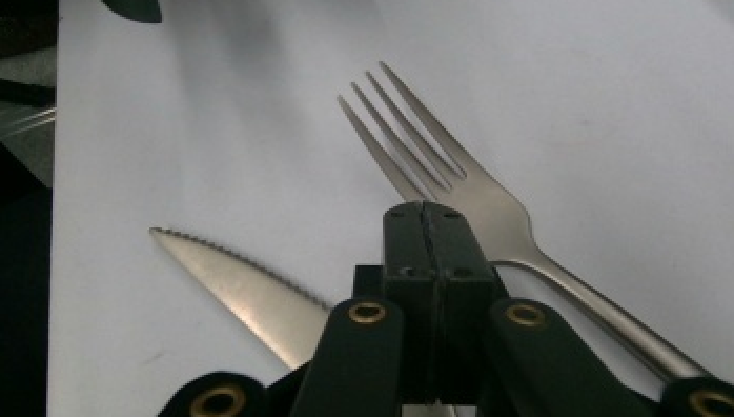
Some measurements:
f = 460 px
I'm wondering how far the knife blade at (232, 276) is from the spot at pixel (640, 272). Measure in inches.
Roughly 4.3 inches
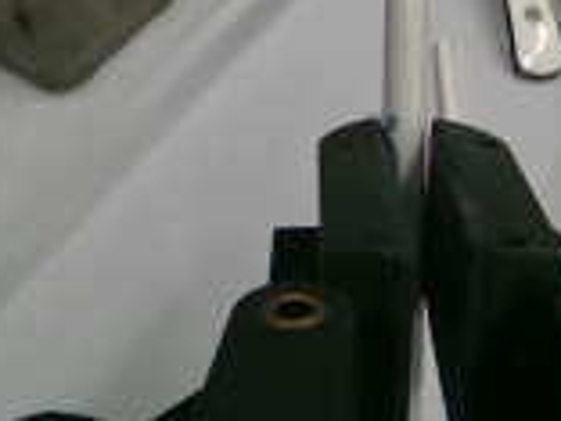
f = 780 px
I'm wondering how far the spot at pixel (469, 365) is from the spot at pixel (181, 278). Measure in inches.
Roughly 5.2 inches
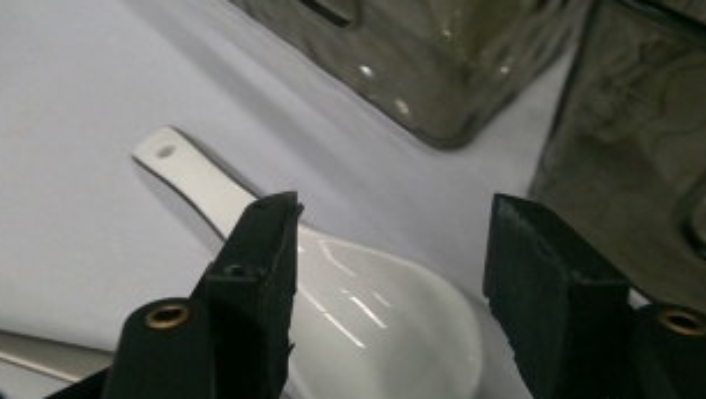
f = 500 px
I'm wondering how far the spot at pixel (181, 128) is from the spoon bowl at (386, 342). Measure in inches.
Roughly 4.5 inches
